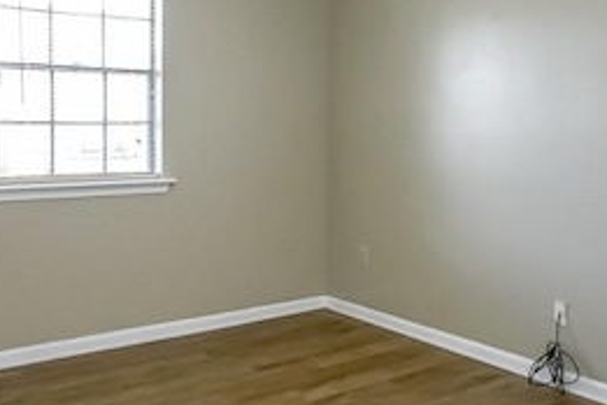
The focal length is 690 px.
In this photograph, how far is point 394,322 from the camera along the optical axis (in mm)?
4287

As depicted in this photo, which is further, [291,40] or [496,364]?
[291,40]

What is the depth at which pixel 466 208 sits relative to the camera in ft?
12.4

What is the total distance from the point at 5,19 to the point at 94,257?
4.41 feet

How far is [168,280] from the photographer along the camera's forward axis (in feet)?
13.4

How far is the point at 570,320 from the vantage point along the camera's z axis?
10.9 ft

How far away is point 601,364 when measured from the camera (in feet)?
10.5

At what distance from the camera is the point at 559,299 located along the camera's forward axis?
3358 millimetres

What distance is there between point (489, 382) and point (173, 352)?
1.67 m

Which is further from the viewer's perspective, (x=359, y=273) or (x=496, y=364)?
(x=359, y=273)

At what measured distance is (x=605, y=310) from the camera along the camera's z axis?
318 cm

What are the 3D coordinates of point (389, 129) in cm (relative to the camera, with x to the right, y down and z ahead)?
(53, -47, 423)

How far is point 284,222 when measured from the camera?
4.56m

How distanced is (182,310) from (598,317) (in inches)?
89.7

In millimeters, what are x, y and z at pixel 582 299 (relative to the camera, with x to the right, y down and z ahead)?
(1302, 436, 3264)

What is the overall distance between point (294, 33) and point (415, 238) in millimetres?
1557

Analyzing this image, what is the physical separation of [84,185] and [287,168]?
1.36 meters

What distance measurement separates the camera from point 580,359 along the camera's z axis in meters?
3.29

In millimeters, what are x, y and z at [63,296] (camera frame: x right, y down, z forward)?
(-1281, 488, 3728)

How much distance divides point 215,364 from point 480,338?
1.41 metres
